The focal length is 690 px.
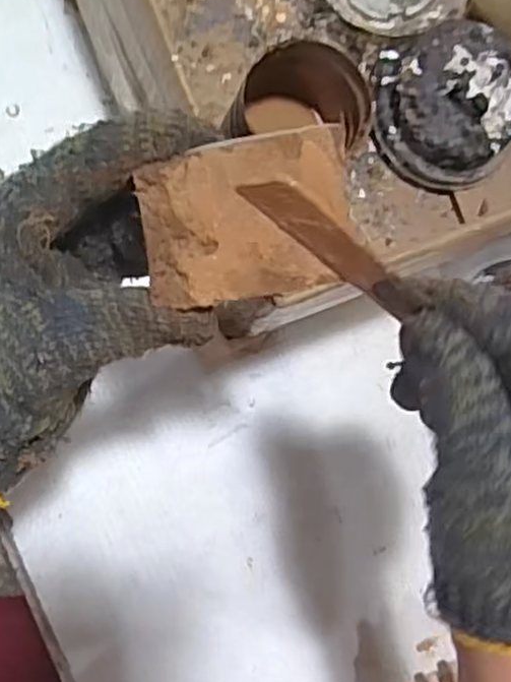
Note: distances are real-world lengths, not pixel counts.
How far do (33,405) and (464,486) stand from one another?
0.153 m

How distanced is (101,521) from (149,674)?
0.104 m

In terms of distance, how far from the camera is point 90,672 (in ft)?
1.309

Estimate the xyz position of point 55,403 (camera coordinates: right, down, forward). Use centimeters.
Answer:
(-7.5, 2.3, 25.0)

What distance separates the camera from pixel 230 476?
440 mm

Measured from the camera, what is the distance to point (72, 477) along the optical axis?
41.5cm

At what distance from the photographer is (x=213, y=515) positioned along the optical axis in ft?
1.424

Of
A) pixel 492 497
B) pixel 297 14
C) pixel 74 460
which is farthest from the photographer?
pixel 297 14

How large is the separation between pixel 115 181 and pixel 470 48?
0.329m

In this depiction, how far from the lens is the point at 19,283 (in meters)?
0.246

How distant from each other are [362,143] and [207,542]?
0.279 meters

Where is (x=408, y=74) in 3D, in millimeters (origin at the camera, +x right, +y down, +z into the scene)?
(91, -159, 474)

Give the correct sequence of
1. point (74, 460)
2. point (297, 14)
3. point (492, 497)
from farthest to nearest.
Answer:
point (297, 14) → point (74, 460) → point (492, 497)

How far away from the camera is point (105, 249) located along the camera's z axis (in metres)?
0.279

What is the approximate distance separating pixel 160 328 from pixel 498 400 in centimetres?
11.7

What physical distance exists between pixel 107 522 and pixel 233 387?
119 millimetres

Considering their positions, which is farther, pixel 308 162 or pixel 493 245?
pixel 493 245

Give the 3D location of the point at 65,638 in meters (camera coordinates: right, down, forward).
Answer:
(-0.119, 0.186, 0.398)

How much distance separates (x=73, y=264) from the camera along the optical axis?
27.7 cm

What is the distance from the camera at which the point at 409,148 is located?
0.478 m

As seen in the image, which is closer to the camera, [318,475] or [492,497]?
[492,497]

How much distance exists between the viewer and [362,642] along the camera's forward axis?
17.70 inches

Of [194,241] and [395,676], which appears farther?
[395,676]
